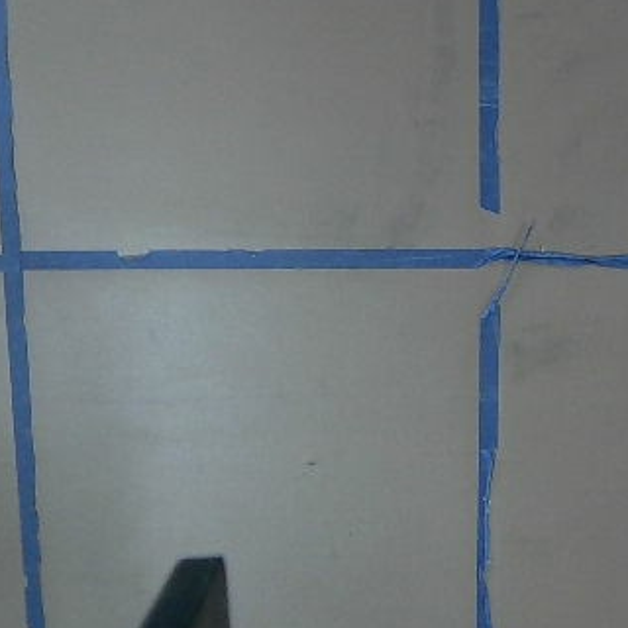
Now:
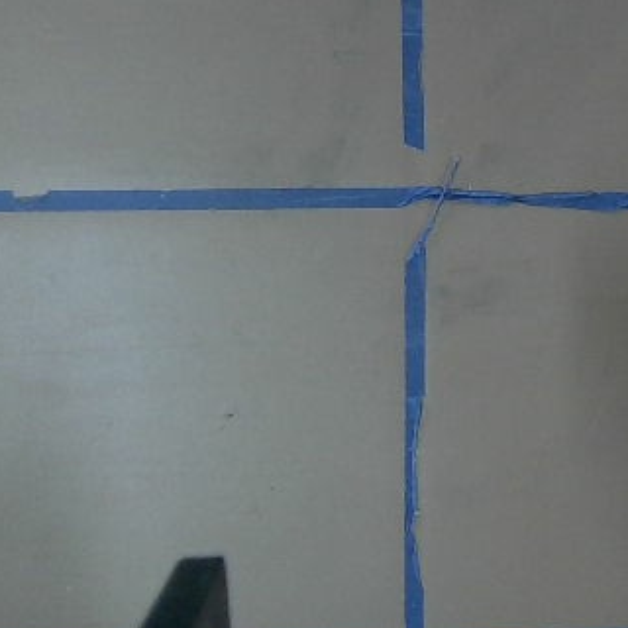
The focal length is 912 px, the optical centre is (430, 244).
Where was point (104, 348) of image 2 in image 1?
[197, 397]
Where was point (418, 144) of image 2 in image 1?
[495, 208]
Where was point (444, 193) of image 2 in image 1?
[518, 254]
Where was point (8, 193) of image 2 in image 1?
[114, 252]
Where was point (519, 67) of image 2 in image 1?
[590, 136]
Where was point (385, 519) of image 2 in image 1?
[459, 567]
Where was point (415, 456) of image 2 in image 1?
[488, 506]
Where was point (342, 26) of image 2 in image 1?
[423, 98]
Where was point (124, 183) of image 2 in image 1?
[219, 244]
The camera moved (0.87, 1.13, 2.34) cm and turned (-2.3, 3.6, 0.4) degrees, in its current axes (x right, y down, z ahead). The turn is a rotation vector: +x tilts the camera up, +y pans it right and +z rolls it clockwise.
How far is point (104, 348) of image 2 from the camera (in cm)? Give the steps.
Match in image 1: (197, 397)
Lens distortion: small
Without the rotation = (197, 397) rotated by (2.3, -3.6, -0.4) degrees = (137, 364)
Disparity in x = 137 - 104 = 33 px
Pixels from centre = 137 - 430 = -293 px
Depth = (focal length · move right - pixels from centre · move ahead) / disparity = (912 · 0.87 - (-293) · 2.34) / 33 = (793.44 - (-685.62)) / 33 = 1479.06 / 33 = 44.8 cm
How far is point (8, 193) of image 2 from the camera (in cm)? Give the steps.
Match in image 1: (114, 252)
Lens distortion: small
Without the rotation = (114, 252) rotated by (2.3, -3.6, -0.4) degrees = (48, 218)
Disparity in x = 48 - 8 = 40 px
Pixels from centre = 48 - 430 = -382 px
Depth = (focal length · move right - pixels from centre · move ahead) / disparity = (912 · 0.87 - (-382) · 2.34) / 40 = (793.44 - (-893.88)) / 40 = 1687.32 / 40 = 42.2 cm
